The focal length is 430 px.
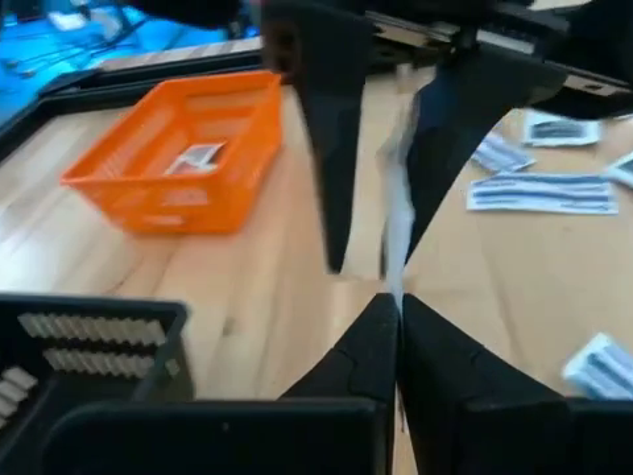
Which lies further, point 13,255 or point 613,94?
point 13,255

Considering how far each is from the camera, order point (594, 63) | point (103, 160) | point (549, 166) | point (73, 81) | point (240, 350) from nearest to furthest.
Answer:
point (594, 63) < point (240, 350) < point (549, 166) < point (103, 160) < point (73, 81)

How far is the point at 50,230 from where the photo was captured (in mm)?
359

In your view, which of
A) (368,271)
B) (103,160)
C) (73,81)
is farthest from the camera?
(73,81)

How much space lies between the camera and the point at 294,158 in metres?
0.366

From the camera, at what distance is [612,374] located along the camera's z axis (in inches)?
6.87

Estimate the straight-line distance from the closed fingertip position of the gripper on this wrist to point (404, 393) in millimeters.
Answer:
23

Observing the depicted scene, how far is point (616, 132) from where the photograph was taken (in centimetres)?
30.4

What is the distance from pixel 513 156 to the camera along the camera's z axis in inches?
12.05

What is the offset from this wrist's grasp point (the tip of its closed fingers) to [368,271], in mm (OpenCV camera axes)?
(11, 0, 145)

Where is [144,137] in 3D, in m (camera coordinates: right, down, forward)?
(-0.139, -0.081, 0.363)

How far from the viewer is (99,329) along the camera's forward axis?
20.6 cm

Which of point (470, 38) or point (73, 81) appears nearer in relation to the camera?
point (470, 38)

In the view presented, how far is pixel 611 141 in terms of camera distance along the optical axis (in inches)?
11.71

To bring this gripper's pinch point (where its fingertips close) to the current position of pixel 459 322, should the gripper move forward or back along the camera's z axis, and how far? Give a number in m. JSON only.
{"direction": "forward", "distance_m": 0.106}

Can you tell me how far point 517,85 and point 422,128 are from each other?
3.2 centimetres

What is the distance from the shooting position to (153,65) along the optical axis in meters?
0.578

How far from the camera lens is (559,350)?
0.189 m

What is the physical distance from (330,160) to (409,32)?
0.151ft

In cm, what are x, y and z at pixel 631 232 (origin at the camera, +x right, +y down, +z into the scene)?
(18.3, -0.3, 23.1)

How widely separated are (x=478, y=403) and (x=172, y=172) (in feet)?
1.154

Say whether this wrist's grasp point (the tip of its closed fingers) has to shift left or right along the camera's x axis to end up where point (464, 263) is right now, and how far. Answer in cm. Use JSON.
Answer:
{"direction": "right", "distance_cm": 6.6}

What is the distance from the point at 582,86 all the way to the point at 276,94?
0.265 meters

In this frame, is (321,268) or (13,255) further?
(13,255)

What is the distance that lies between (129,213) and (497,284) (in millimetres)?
244

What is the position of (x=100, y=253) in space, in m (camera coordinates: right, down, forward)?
(-0.153, 0.012, 0.321)
